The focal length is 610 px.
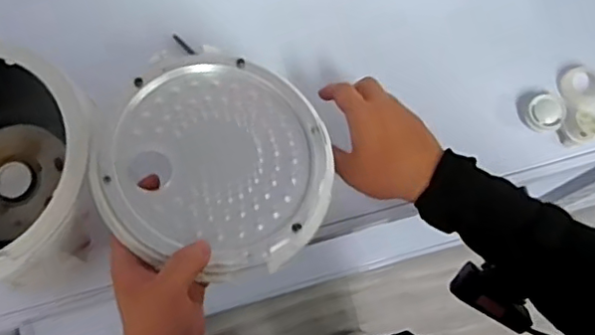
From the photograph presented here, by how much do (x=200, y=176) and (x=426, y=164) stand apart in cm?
19.3

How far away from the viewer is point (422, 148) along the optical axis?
54.4 centimetres

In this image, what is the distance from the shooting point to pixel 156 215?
480 mm

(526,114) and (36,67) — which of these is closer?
(36,67)

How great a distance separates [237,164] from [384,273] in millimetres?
1055

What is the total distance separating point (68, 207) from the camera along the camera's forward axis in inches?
19.16

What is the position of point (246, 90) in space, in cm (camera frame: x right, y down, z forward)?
(-4.5, -6.7, 53.4)

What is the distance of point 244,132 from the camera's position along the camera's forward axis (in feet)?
1.71

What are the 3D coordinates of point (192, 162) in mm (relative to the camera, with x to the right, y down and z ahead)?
(-86, -4, 499)

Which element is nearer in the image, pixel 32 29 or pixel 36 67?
pixel 36 67

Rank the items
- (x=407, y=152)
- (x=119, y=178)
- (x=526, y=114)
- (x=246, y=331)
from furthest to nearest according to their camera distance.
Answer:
(x=246, y=331) > (x=526, y=114) > (x=407, y=152) > (x=119, y=178)

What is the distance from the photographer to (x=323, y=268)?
152.7cm

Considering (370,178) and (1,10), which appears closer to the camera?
(370,178)

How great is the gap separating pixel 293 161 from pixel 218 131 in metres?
0.07

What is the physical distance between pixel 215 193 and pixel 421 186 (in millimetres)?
175

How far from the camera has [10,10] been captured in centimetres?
68.9

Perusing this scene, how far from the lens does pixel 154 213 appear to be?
1.577ft

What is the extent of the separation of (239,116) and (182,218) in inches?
4.02

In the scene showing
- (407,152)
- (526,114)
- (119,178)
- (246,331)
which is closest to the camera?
(119,178)

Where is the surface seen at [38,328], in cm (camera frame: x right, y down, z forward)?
(-62.0, 38.5, 144.4)

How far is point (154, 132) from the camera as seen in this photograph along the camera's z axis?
1.641 feet

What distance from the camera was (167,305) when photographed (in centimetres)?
44.6

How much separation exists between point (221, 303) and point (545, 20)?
1.03m
